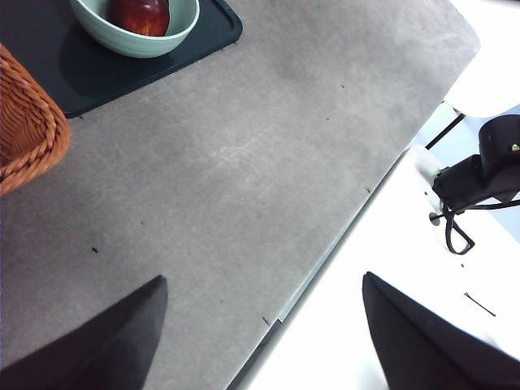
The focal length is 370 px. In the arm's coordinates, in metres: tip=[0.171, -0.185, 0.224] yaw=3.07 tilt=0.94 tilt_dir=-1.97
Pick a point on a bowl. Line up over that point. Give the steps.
Bowl: at (134, 36)
Going straight down, the gripper lands at: (161, 354)
Offset right in the image ≈ -0.069 m
Offset up in the image ≈ 0.252 m
Image right, in the arm's axes = (cos(yaw), sin(yaw)) = (cos(3.07), sin(3.07)) = (-0.997, 0.072)
Image up, in the arm's axes = (-sin(yaw), cos(yaw)) = (-0.072, -0.997)
Move = offset right * image right + offset up * image up = -0.069 * (-0.997, 0.072) + 0.252 * (-0.072, -0.997) = (0.051, -0.256) m
Target = tip + move = (0.171, -0.185) + (0.051, -0.256) = (0.222, -0.441) m
Length of the move = sqrt(0.051^2 + (-0.256)^2) = 0.261 m
Lined up already (within 0.02 m)? 0.261 >= 0.02, so no
